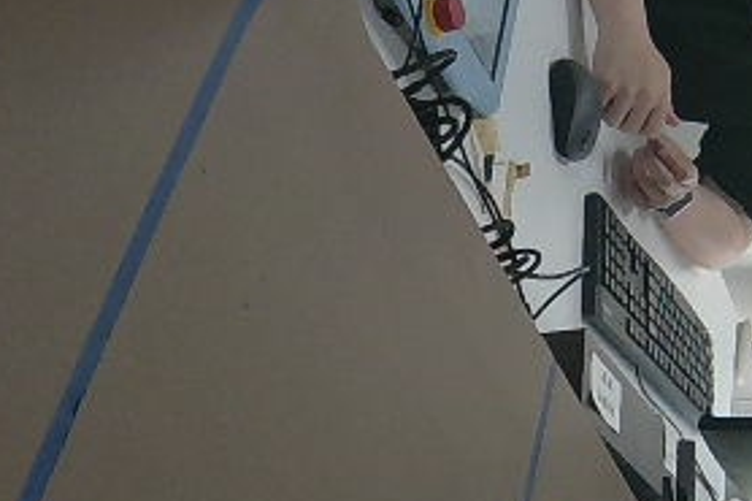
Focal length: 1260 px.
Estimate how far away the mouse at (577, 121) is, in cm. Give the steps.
Physical size ≈ 9.5 cm
Opposite edges: (577, 63), (577, 158)
Size in pixels = 158 - 63 = 95 px
Depth = focal length · physical size / size in pixels = 1260 · 9.5 / 95 = 126.0 cm
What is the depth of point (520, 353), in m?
0.87
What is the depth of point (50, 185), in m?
0.48
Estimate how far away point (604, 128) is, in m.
1.42
